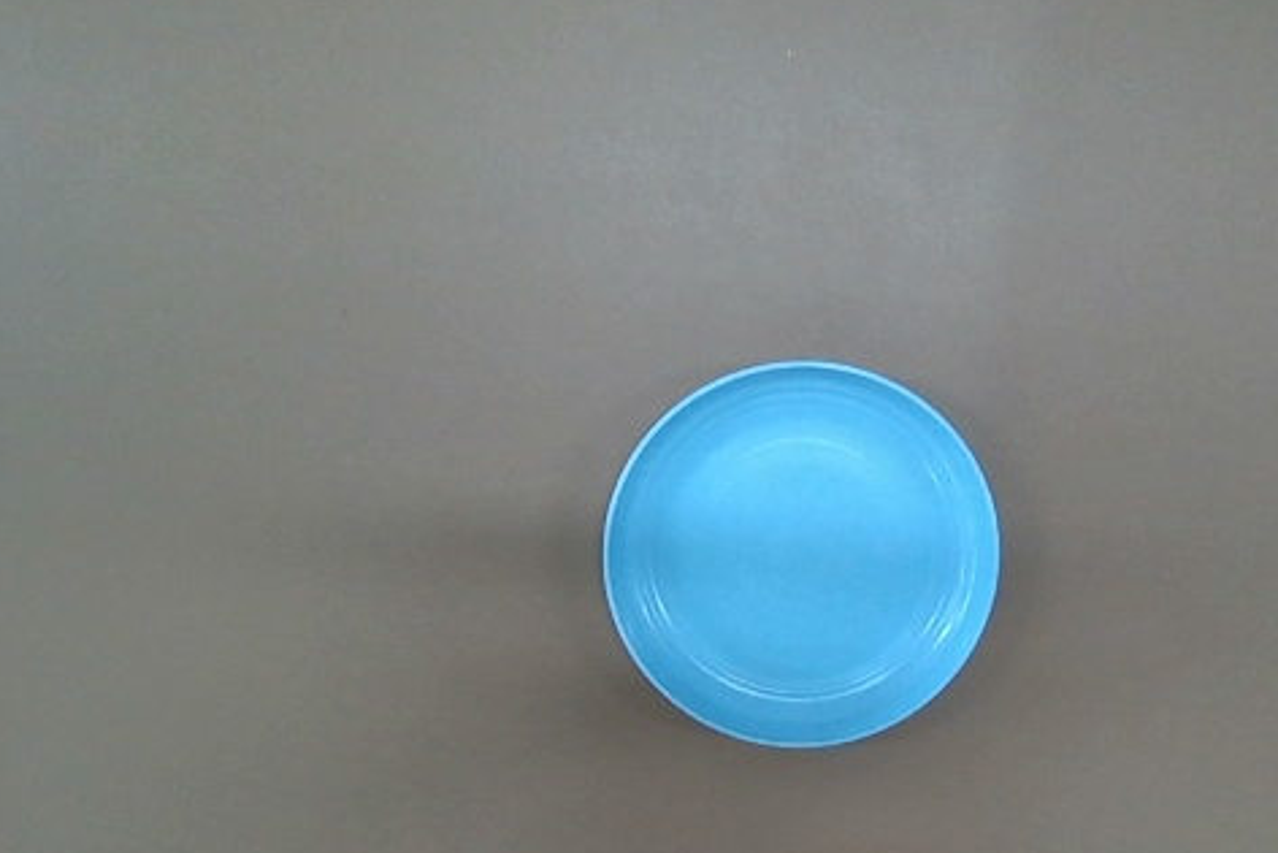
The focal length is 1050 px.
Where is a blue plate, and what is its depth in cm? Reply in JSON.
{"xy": [802, 523], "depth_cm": 53.9}
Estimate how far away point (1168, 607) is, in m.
0.56
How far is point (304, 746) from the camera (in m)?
0.56
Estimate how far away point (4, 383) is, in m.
0.53
